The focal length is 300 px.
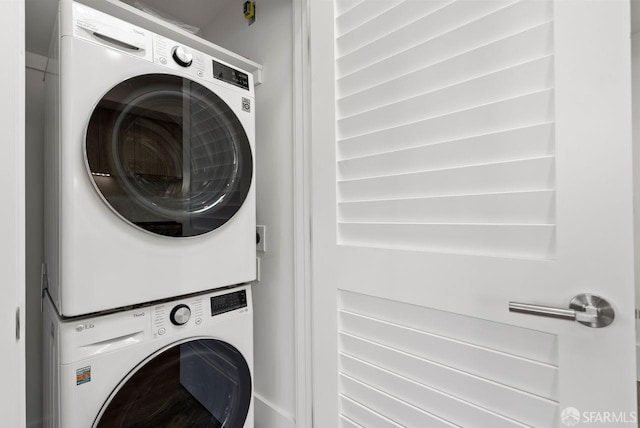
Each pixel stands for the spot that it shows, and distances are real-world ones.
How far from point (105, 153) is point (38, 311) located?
107 cm

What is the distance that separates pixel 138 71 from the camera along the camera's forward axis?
3.20 feet

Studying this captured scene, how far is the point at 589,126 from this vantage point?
0.66 meters

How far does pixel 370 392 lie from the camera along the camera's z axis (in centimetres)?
104

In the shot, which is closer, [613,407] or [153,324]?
[613,407]

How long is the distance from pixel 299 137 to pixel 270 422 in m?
1.34

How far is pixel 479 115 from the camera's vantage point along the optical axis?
81 centimetres

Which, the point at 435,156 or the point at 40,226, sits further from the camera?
the point at 40,226

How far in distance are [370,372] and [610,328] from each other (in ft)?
2.19

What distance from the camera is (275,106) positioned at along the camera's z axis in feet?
4.81

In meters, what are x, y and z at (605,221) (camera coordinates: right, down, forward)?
(0.60, 0.02, 0.64)

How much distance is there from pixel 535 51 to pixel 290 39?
3.31ft

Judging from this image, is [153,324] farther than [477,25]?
Yes

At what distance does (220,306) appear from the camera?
3.86 feet

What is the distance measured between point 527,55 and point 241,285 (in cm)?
121

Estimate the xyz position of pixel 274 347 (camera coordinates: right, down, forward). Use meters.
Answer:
(-0.22, 0.64, 1.46)

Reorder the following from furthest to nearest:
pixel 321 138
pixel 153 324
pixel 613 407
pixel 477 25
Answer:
1. pixel 321 138
2. pixel 153 324
3. pixel 477 25
4. pixel 613 407

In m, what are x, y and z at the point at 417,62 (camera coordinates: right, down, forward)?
(0.30, -0.46, 0.92)

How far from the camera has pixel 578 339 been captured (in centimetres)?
67

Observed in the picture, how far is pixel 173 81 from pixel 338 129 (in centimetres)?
60

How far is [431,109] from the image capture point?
0.90 m

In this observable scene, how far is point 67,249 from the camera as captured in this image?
2.78 feet

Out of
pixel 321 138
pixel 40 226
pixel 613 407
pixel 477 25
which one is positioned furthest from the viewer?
pixel 40 226
